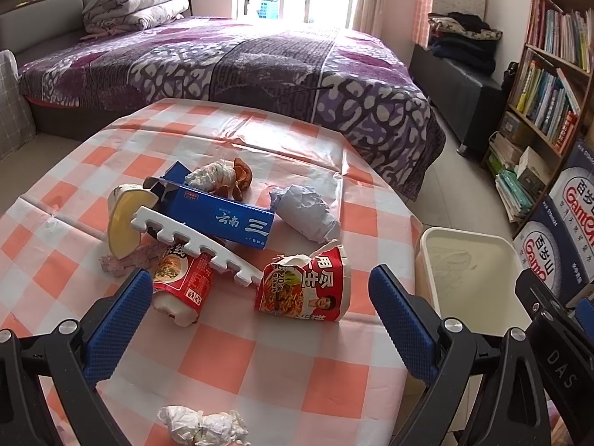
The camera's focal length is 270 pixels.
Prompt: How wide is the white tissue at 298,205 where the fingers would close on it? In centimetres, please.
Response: 4.7 cm

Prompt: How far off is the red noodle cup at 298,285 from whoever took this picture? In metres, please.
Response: 0.225 m

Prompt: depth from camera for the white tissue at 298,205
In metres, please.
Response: 0.294 m

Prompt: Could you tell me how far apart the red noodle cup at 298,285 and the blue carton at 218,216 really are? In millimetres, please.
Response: 103 mm

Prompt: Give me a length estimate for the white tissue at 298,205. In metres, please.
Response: 0.089 m

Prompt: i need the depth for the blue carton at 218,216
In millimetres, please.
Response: 266 mm

